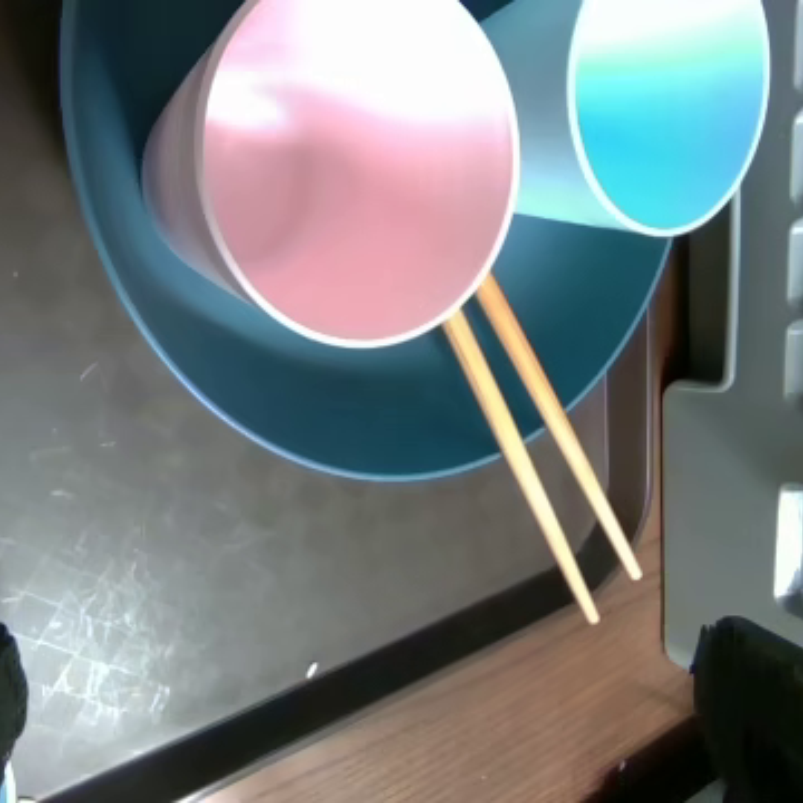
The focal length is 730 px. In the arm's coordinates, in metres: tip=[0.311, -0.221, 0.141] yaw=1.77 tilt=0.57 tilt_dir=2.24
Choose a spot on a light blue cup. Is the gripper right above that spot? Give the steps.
Light blue cup: pixel (639, 74)
Spot straight below the gripper: (109, 424)
Error right in the picture ≈ 0.138 m
Error up in the picture ≈ 0.103 m
Picture right, in the arm's axes = (cos(yaw), sin(yaw)) = (cos(1.77), sin(1.77)) = (-0.198, 0.980)
Picture up, in the arm's axes = (-sin(yaw), cos(yaw)) = (-0.980, -0.198)
Move = error right × picture right + error up × picture up = 0.138 × (-0.198, 0.980) + 0.103 × (-0.980, -0.198) = (-0.128, 0.115) m
New position = tip + move = (0.311, -0.221) + (-0.128, 0.115) = (0.183, -0.106) m
Distance to move = √((-0.128)² + 0.115²) = 0.172 m
Lined up (within 0.02 m)? 0.172 ≥ 0.02, so no
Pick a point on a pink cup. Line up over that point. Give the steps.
Pink cup: pixel (331, 157)
Spot straight below the gripper: (109, 424)
Error right in the picture ≈ 0.062 m
Error up in the picture ≈ 0.079 m
Picture right, in the arm's axes = (cos(yaw), sin(yaw)) = (cos(1.77), sin(1.77)) = (-0.198, 0.980)
Picture up, in the arm's axes = (-sin(yaw), cos(yaw)) = (-0.980, -0.198)
Move = error right × picture right + error up × picture up = 0.062 × (-0.198, 0.980) + 0.079 × (-0.980, -0.198) = (-0.090, 0.045) m
New position = tip + move = (0.311, -0.221) + (-0.090, 0.045) = (0.221, -0.176) m
Distance to move = √((-0.090)² + 0.045²) = 0.101 m
Lined up to begin with (within 0.02 m)? 0.101 ≥ 0.02, so no
